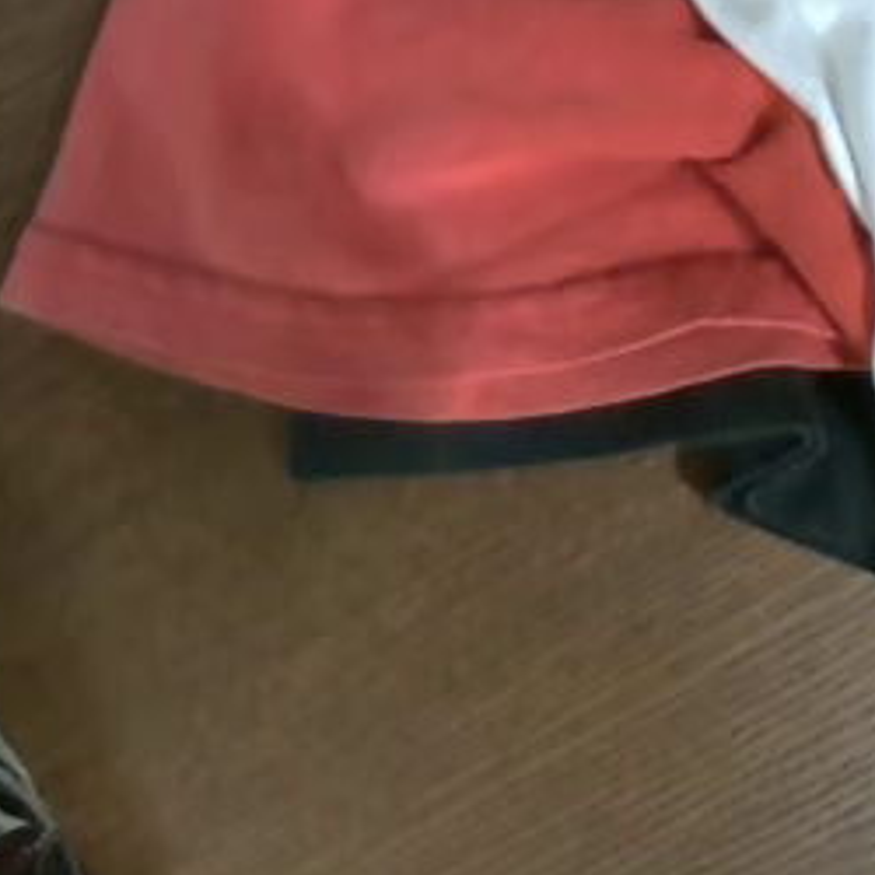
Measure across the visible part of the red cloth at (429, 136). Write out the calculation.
Physical span ≈ 12.9 cm
Edges: (68, 136), (810, 136)
Span in the image = 810 - 68 = 742 px
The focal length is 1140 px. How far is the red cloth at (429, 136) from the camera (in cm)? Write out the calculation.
Distance = focal length × physical span / span in the image = 1140 × 12.9 / 742 = 19.8 cm
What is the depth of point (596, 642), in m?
0.21
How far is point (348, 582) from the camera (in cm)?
20.8
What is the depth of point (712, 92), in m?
0.18
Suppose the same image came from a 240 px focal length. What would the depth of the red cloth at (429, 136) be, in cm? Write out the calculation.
Distance = focal length × physical span / span in the image = 240 × 12.9 / 742 = 4.2 cm
